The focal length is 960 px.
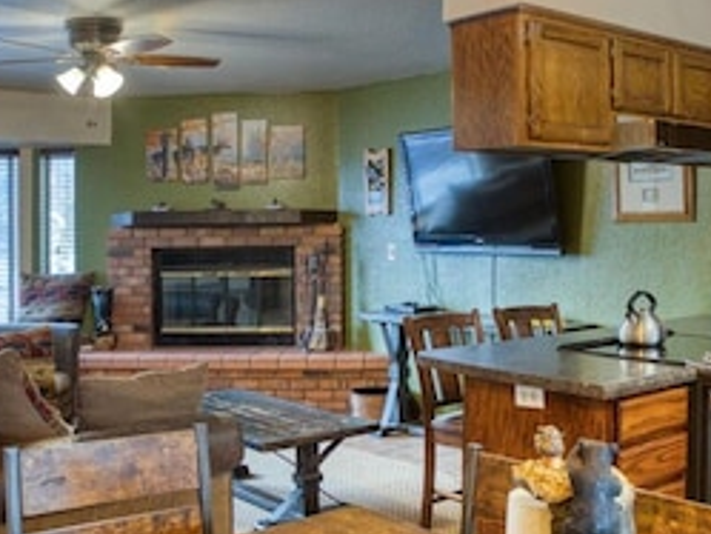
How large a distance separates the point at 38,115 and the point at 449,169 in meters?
3.06

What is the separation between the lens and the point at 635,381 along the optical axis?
2920 millimetres

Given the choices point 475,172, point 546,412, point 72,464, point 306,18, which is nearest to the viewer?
point 72,464

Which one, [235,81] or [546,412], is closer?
[546,412]

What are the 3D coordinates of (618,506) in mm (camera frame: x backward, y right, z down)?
(-1019, 285, 261)

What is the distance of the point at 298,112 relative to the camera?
7.27 metres

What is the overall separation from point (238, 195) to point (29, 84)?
1.66m

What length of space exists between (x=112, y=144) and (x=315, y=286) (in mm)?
1928

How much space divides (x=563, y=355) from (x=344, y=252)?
3.78 m

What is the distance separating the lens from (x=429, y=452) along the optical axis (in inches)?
156

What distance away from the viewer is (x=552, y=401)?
303 cm

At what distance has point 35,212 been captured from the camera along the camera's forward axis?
7.38 meters

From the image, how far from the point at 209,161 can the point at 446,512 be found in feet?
12.3

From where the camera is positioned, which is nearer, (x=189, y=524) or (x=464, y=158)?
(x=189, y=524)

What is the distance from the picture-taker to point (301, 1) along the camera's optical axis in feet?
14.6

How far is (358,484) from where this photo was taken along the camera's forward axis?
5.08 m

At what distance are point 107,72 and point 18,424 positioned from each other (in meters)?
2.28

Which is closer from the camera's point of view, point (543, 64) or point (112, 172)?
point (543, 64)

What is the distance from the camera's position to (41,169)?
24.3ft

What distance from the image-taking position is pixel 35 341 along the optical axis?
6152 millimetres

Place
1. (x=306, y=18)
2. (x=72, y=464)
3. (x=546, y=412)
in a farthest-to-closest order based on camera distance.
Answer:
(x=306, y=18) > (x=546, y=412) > (x=72, y=464)

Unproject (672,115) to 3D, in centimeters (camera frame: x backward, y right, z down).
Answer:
(-377, 124, -59)

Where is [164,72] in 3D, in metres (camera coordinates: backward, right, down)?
(-6.35, -1.25, -1.26)
